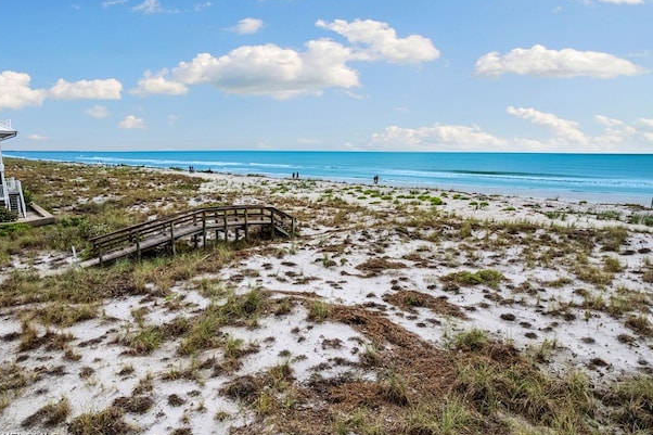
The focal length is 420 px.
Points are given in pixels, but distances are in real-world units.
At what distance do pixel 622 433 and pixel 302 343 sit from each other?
204 inches

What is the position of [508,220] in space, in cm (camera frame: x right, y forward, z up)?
(926, 2122, -17)

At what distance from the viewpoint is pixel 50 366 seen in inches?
295

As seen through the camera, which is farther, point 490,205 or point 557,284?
point 490,205

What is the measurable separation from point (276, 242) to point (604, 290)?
1111cm

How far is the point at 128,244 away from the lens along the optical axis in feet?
51.7

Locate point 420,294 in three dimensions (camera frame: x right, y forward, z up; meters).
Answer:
(2.43, 10.78, -1.99)

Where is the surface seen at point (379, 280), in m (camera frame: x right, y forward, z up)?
(1.53, 12.09, -1.83)

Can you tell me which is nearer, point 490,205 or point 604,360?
point 604,360

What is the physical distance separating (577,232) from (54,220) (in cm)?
2361

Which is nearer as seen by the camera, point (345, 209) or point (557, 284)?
point (557, 284)

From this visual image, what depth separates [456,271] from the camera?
12.9 metres

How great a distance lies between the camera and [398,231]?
18440 mm

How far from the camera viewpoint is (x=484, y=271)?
1233 centimetres

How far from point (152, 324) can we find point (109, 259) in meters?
5.38

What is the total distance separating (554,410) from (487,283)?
19.0 ft

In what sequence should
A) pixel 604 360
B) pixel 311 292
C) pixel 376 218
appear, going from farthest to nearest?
pixel 376 218 > pixel 311 292 > pixel 604 360

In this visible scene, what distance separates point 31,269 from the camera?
12.9 meters

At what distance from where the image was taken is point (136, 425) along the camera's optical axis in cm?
591

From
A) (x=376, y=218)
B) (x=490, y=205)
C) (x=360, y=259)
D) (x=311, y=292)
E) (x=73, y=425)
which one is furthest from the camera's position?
(x=490, y=205)

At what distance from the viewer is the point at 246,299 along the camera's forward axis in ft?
32.5

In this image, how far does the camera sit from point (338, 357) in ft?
25.0

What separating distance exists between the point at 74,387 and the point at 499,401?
6746 mm
